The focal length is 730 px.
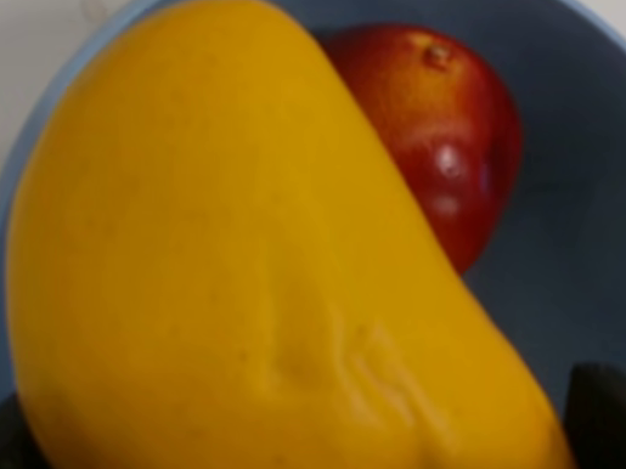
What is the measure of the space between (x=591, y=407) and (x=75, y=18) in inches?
7.71

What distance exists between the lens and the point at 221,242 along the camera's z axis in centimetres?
8.7

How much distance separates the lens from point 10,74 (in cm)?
22.5

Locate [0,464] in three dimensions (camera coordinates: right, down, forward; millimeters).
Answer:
(-37, 27, 88)

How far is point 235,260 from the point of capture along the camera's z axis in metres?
0.086

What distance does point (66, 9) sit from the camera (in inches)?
9.31

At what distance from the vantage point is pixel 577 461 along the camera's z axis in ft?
0.383

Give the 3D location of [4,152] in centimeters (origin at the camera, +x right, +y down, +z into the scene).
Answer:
(-9.1, -2.4, 21.8)

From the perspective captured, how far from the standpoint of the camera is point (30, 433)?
0.314ft

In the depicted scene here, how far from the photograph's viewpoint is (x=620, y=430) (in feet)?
0.339

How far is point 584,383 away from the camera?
0.115 metres

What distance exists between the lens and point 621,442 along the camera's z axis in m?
0.103

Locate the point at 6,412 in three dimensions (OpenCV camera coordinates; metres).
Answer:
(-0.041, 0.024, 0.099)
